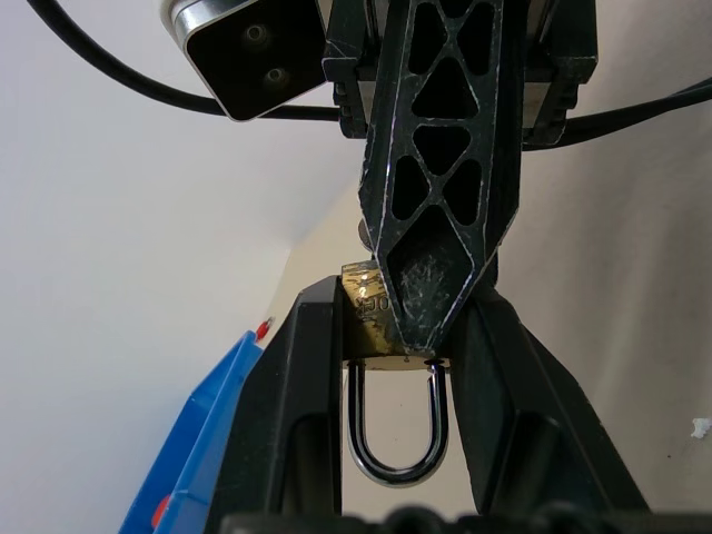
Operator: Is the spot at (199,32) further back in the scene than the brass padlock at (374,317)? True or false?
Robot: True
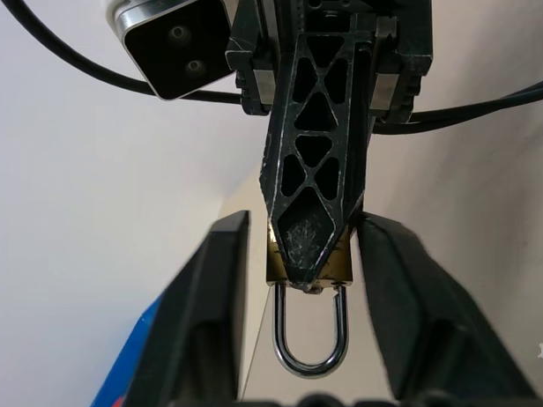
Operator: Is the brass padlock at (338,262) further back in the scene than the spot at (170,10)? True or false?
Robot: False
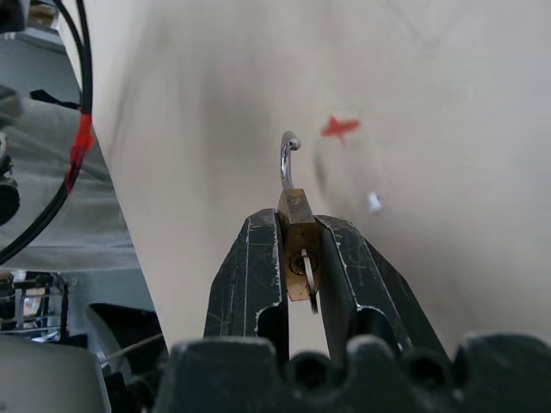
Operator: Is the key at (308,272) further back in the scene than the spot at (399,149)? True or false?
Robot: False
